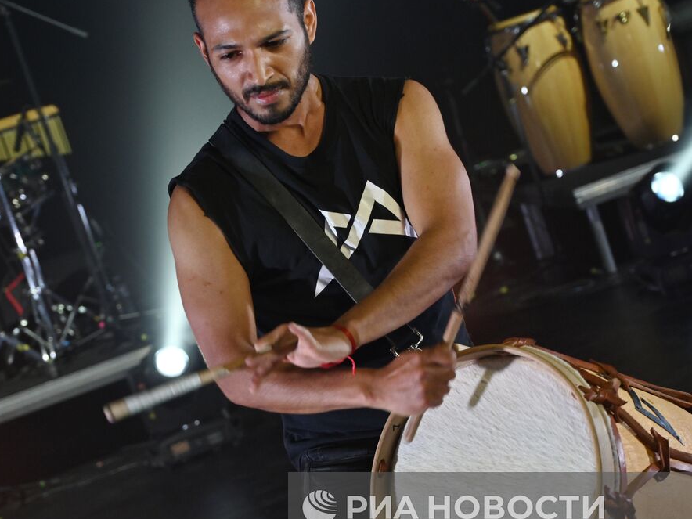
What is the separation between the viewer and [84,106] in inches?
332

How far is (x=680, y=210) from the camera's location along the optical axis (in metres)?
5.62

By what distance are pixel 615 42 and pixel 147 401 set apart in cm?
585

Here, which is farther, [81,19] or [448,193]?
[81,19]

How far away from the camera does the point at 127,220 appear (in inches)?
337

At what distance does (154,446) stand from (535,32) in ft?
12.3

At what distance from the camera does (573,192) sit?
6.14 m

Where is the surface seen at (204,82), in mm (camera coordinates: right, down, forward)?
(-1168, -1461, 8213)

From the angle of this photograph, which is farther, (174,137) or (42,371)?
(174,137)

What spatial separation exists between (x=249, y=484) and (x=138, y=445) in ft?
5.45

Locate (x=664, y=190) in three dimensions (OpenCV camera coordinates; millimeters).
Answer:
(1765, -381, 5653)

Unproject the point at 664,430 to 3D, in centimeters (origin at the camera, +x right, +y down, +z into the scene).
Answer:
(62, 33, 197)

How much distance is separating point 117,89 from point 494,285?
3.68m

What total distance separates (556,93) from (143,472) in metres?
3.73

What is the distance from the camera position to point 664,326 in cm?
496

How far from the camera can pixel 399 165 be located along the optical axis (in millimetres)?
2142

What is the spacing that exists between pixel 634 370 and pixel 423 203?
8.70 feet

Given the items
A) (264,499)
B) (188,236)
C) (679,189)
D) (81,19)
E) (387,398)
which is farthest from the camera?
(81,19)

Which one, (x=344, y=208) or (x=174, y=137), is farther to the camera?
(x=174, y=137)

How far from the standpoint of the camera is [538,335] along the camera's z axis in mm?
5382

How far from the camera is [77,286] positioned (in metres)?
8.02

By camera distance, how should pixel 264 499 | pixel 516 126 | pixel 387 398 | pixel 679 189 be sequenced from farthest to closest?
pixel 516 126 > pixel 679 189 > pixel 264 499 > pixel 387 398

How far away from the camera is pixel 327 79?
222 centimetres
